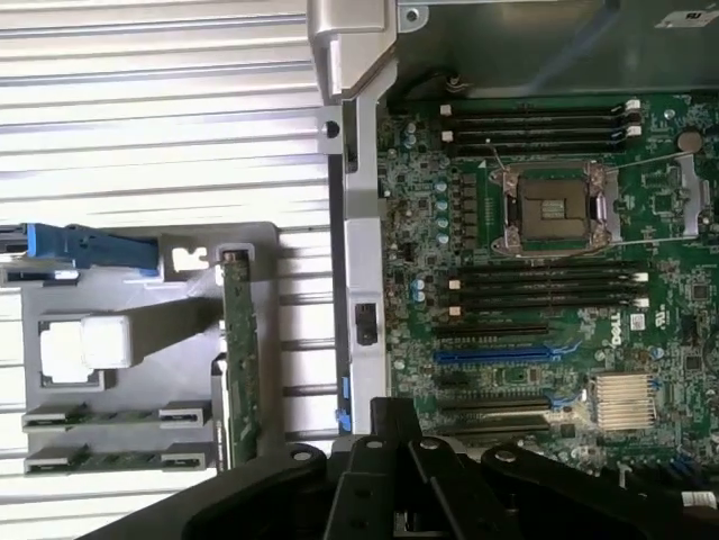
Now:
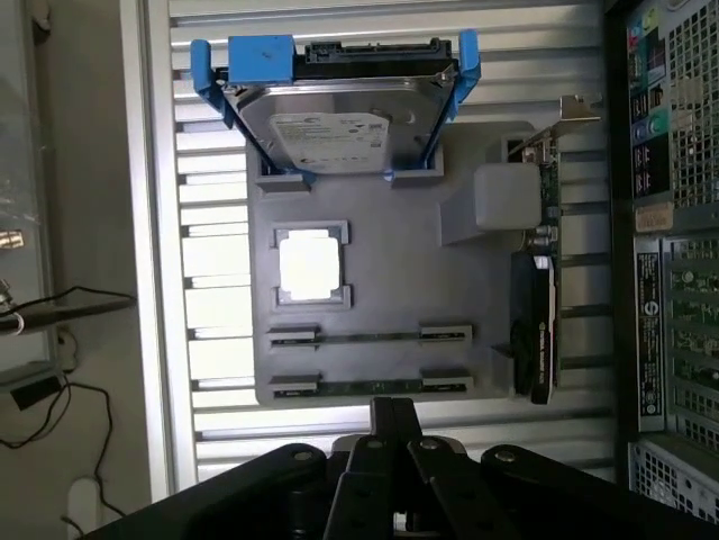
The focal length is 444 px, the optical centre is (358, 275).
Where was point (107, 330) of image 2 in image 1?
hidden
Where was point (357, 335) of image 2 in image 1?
[115, 413]
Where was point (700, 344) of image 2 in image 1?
hidden
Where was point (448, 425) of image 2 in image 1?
hidden
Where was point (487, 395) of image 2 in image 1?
hidden
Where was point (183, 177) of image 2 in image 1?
out of view
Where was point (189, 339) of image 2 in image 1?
out of view
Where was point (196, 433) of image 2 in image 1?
out of view
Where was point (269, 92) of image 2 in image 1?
out of view
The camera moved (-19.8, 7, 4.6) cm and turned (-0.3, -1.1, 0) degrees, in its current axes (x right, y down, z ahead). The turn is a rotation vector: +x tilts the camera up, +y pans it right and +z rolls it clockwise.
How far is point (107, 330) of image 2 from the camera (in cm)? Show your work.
Match in image 1: hidden, so can't triangulate
Depth by eye ~ 122.8 cm
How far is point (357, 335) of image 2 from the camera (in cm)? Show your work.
Match in image 1: (115, 413)
Lens distortion: small
With the camera's turn undone = (115, 413) rotated by (0.3, 1.1, 0) degrees = (126, 409)
Disparity in x = 126 - 357 = -231 px
Pixels from centre = 126 - 358 = -232 px
Depth = (focal length * move right - pixels from centre * move ahead) / disparity = (444 * (-19.8) - (-232) * 4.6) / (-231) = (-8791.2 - (-1067.2)) / (-231) = -7724 / (-231) = 33.4 cm
